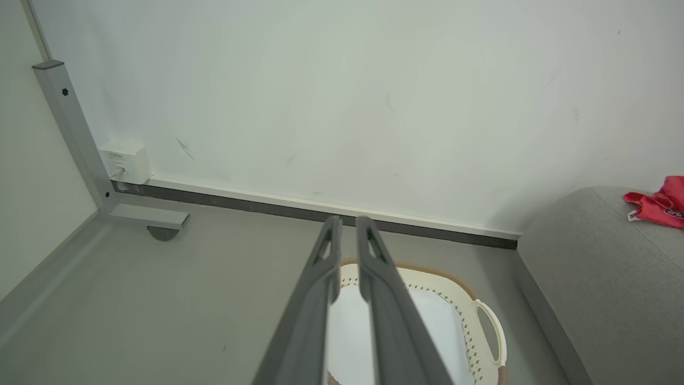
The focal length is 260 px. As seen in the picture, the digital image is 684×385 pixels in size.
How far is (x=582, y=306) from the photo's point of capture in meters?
0.481

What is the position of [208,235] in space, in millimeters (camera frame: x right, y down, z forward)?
(-348, 81, 673)

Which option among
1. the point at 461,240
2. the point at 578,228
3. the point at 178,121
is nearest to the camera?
the point at 578,228

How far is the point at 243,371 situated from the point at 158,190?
54.5cm

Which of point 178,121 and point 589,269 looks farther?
point 178,121

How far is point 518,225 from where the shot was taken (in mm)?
792

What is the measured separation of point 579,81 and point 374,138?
453mm

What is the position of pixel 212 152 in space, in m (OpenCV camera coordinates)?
(-0.330, -0.132, 0.660)

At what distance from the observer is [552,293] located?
0.552 m

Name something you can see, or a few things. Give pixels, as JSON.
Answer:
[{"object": "basket", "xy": [481, 321]}]

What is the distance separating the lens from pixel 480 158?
655 mm

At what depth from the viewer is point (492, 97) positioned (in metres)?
0.562

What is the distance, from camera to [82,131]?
476 millimetres

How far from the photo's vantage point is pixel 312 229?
75.9cm

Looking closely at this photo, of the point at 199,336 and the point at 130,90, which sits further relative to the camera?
the point at 130,90

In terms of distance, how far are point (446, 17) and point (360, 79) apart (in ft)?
0.630

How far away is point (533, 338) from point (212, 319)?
0.732 meters

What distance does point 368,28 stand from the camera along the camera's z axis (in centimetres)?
49.1
